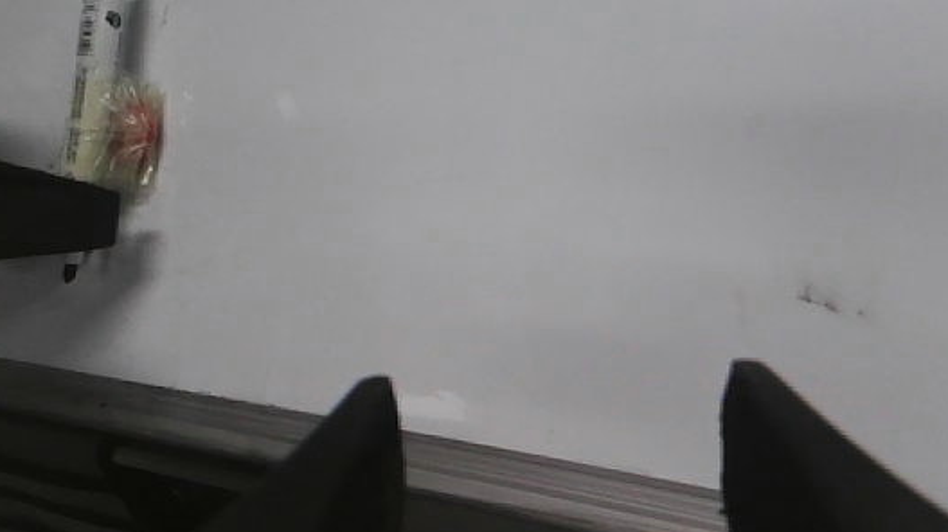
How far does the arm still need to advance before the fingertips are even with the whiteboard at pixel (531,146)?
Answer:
About 18.6 centimetres
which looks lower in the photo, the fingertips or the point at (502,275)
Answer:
The fingertips
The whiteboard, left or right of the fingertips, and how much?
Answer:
0.8 centimetres to the left
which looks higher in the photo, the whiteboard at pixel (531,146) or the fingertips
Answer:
The whiteboard at pixel (531,146)
